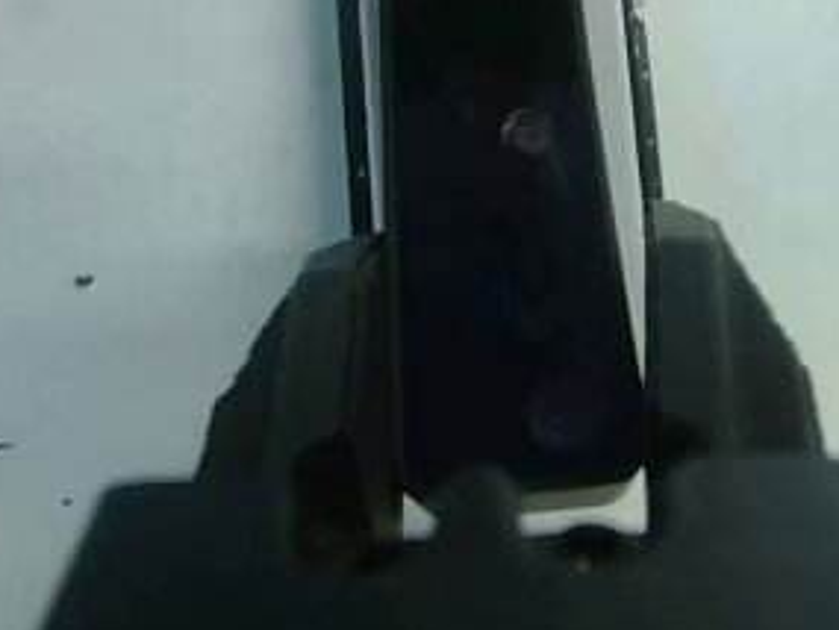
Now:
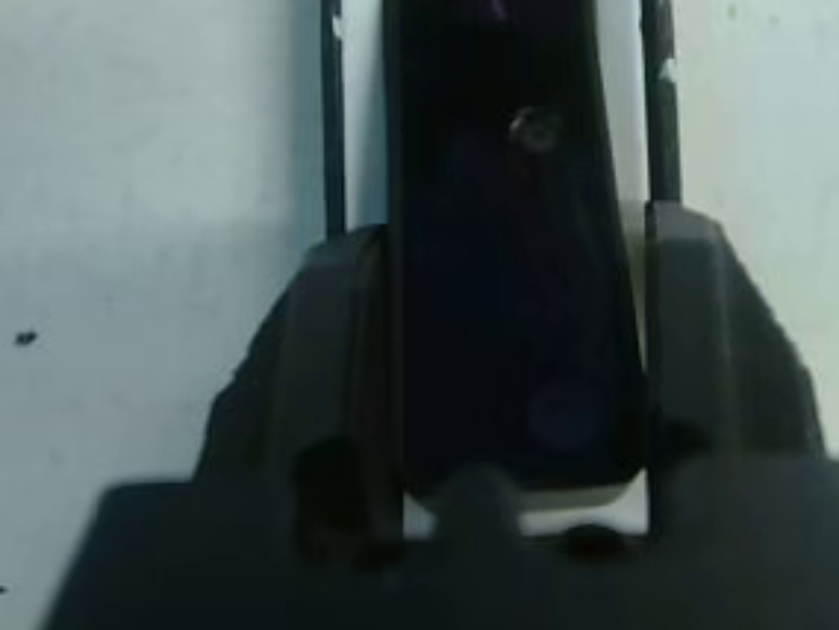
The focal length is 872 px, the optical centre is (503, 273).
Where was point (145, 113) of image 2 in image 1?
[186, 85]
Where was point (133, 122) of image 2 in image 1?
[176, 93]
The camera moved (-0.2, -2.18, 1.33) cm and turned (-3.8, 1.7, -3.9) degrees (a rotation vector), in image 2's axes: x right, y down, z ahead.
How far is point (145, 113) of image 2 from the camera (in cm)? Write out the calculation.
In image 1: (186, 85)
Lens distortion: small
With the camera's turn undone = (186, 85) rotated by (3.8, -1.7, 3.9) degrees = (166, -2)
Shift in y = -2 - 113 = -115 px
Pixels from centre = -2 - 273 = -275 px
Depth = (focal length · move down - pixels from centre · move ahead) / shift = (872 · (-2.18) - (-275) · 1.33) / (-115) = (-1900.96 - (-365.75)) / (-115) = -1535.21 / (-115) = 13.3 cm
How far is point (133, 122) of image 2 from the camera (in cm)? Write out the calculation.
In image 1: (176, 93)
Lens distortion: small
With the camera's turn undone = (176, 93) rotated by (3.8, -1.7, 3.9) degrees = (156, 6)
Shift in y = 6 - 122 = -116 px
Pixels from centre = 6 - 273 = -267 px
Depth = (focal length · move down - pixels from centre · move ahead) / shift = (872 · (-2.18) - (-267) · 1.33) / (-116) = (-1900.96 - (-355.11)) / (-116) = -1545.85 / (-116) = 13.3 cm
